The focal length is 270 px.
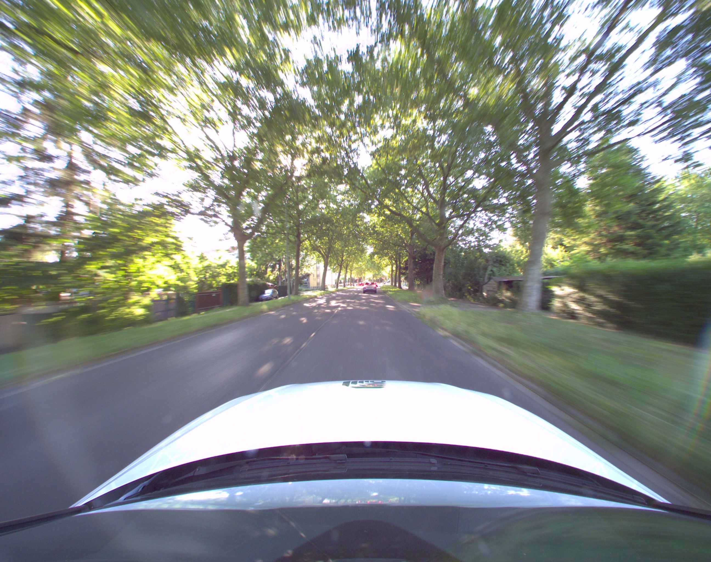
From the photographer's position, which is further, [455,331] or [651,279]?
[651,279]

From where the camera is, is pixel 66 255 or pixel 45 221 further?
pixel 66 255

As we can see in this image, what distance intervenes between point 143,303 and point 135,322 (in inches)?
74.2

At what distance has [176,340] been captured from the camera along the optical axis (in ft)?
24.3

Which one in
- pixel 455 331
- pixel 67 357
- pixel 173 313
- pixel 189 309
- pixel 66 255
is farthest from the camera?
pixel 189 309

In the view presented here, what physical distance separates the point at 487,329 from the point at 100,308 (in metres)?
17.9

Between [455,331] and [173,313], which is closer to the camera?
[455,331]

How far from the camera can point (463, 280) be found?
30.3 metres

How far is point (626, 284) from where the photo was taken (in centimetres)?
1063

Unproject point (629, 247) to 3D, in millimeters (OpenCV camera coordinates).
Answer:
(26765, -3116, 26504)

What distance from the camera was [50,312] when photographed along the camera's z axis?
1181 centimetres

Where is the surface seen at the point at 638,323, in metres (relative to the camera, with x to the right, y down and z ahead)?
(10.55, 1.63, 10.08)

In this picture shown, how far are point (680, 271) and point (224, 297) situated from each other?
3024 centimetres

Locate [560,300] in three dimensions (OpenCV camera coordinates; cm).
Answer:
(1089, 116, 1449)

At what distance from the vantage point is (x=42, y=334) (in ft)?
36.3

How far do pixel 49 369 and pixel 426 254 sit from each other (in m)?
45.0

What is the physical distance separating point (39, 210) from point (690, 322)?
81.6 ft

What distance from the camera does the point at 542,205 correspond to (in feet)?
33.1

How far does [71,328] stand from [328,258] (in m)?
35.7

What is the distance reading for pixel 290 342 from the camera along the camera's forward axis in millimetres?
7053

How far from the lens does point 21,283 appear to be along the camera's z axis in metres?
9.83

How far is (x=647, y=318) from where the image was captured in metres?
9.73

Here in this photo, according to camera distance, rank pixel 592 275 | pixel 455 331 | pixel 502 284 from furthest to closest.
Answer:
pixel 502 284 > pixel 592 275 > pixel 455 331
